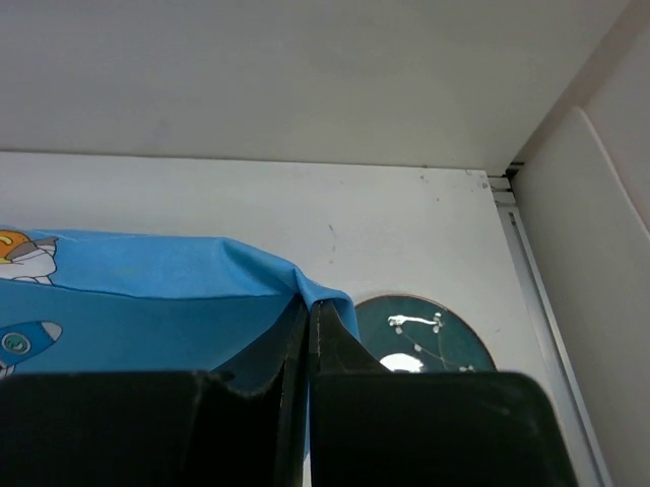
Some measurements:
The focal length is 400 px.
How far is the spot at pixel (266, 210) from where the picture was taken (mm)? 554 mm.
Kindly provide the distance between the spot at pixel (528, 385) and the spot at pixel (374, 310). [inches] 18.0 in.
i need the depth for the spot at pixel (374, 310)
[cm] 48.4 cm.
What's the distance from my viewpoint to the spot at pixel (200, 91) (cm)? 48.9 cm.
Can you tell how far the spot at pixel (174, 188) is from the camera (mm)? 552 mm.
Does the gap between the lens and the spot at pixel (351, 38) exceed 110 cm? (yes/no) No.
